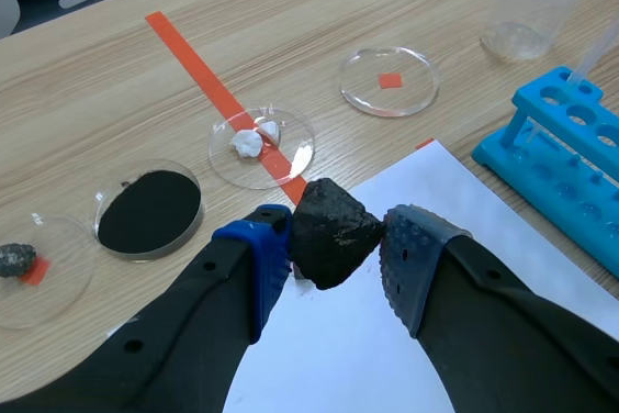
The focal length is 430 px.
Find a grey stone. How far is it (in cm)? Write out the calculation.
Pixel: (13, 259)
Opposite edges: (12, 243), (12, 276)
Size in pixels = 276 - 243 = 33 px
Real size ≈ 2.3 cm
Distance = focal length × real size / size in pixels = 430 × 2.3 / 33 = 30.0 cm
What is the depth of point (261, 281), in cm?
11.9
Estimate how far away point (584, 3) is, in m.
0.467
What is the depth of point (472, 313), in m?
0.099
